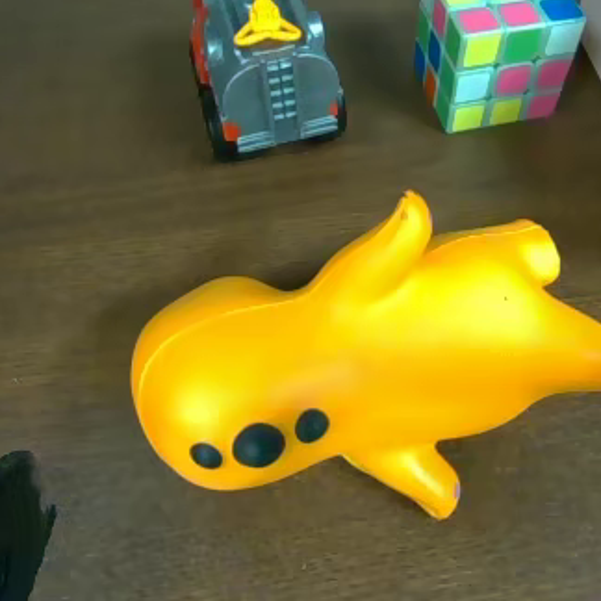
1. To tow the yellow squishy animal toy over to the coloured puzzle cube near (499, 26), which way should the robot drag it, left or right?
right
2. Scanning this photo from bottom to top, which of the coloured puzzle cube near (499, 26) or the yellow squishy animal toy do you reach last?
the coloured puzzle cube
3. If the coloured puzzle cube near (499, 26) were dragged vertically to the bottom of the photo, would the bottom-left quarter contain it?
no
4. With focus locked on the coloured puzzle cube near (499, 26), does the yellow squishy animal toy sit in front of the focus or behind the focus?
in front of the focus
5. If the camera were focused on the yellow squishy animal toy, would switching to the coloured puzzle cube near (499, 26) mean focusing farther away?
yes
